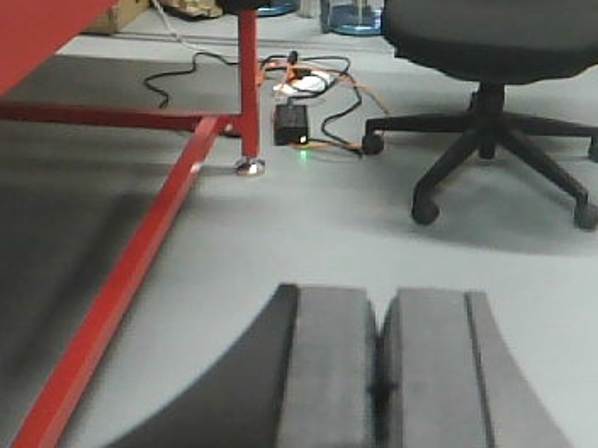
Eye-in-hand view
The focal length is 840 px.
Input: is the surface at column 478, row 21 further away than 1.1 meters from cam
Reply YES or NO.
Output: YES.
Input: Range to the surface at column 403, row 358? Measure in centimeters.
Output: Roughly 10.3 centimeters from the viewpoint.
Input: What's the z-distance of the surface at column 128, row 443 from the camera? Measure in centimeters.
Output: It's roughly 8.6 centimeters from the lens.
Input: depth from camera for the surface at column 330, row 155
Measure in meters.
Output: Depth: 2.191 meters.
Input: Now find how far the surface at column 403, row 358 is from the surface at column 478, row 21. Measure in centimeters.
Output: Close to 170.1 centimeters.
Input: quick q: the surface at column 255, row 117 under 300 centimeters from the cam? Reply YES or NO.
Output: YES.
